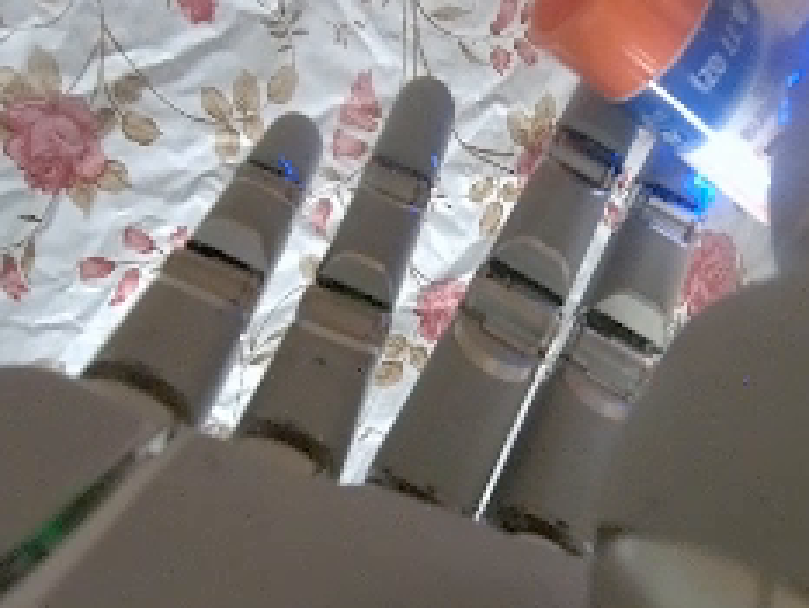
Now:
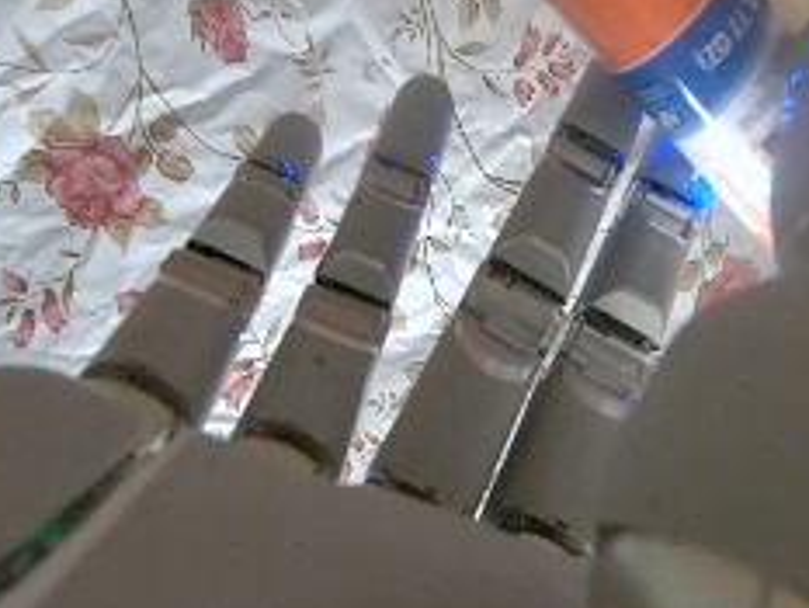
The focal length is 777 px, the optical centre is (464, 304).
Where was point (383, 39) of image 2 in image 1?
[356, 1]
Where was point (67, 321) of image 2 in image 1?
[27, 288]
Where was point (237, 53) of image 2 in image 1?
[205, 12]
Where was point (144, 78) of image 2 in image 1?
[107, 35]
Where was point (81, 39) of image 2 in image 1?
out of view
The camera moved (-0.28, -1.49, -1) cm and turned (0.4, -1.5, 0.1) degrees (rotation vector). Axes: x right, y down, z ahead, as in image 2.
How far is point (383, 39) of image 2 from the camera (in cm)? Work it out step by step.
In image 1: (356, 1)
Lens distortion: small, but non-square pixels can throw off triangulation
Depth by eye: about 51.3 cm
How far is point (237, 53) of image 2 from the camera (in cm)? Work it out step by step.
In image 1: (205, 12)
Lens distortion: small, but non-square pixels can throw off triangulation
Depth by eye: about 48.3 cm
